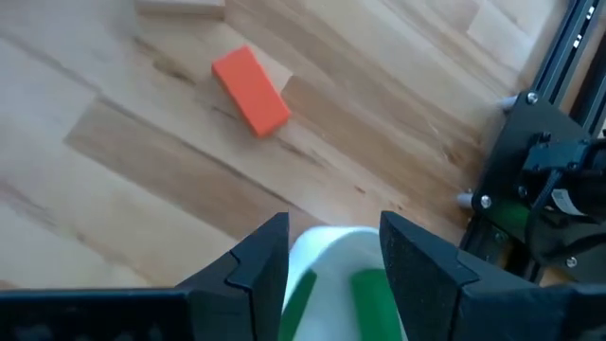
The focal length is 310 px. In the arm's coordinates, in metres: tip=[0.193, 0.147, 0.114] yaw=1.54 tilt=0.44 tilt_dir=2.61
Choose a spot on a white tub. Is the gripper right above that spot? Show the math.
White tub: pixel (330, 275)
Where the gripper would land: (284, 200)
Gap right in the picture ≈ 0.036 m
Gap up in the picture ≈ -0.059 m
Picture right, in the arm's axes = (cos(yaw), sin(yaw)) = (cos(1.54), sin(1.54)) = (0.031, 1.000)
Picture up, in the arm's axes = (-sin(yaw), cos(yaw)) = (-1.000, 0.031)
Move = gap right × picture right + gap up × picture up = 0.036 × (0.031, 1.000) + (-0.059) × (-1.000, 0.031) = (0.060, 0.034) m
Target = tip + move = (0.193, 0.147) + (0.060, 0.034) = (0.253, 0.181) m
Length of the move = √(0.060² + 0.034²) = 0.069 m
Lined up (within 0.02 m)? 0.069 ≥ 0.02, so no
